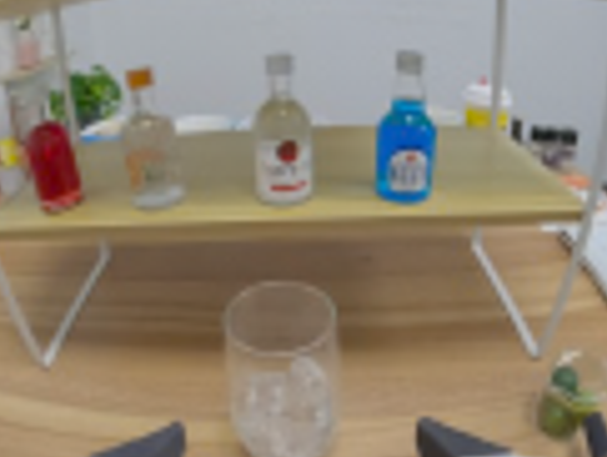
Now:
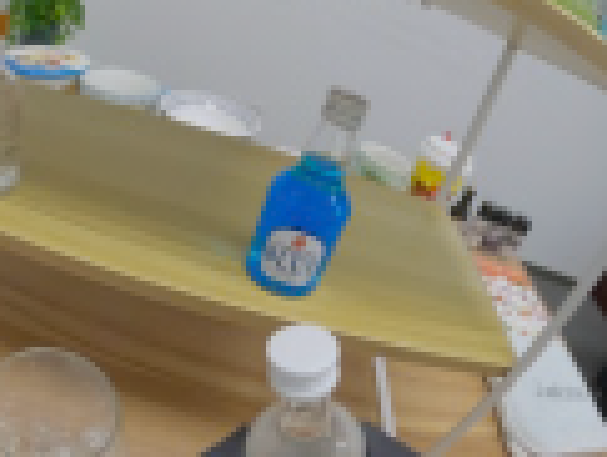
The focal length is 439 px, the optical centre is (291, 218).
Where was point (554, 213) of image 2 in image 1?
[603, 128]
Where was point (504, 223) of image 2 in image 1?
[554, 139]
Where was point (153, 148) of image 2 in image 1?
hidden
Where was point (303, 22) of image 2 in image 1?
[316, 31]
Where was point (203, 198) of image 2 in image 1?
[324, 167]
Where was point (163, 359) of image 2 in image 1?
hidden
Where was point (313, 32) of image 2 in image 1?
[328, 37]
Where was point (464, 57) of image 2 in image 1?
[470, 12]
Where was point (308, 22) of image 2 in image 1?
[321, 29]
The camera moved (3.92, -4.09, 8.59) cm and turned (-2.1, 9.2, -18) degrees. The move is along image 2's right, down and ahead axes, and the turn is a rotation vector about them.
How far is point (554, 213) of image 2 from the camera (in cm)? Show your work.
Same point in image 1: (603, 128)
Lens distortion: too large to triangulate
Depth by eye ≈ 226.0 cm
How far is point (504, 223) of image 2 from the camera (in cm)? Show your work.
Same point in image 1: (554, 139)
Lens distortion: too large to triangulate
Depth by eye ≈ 68.5 cm
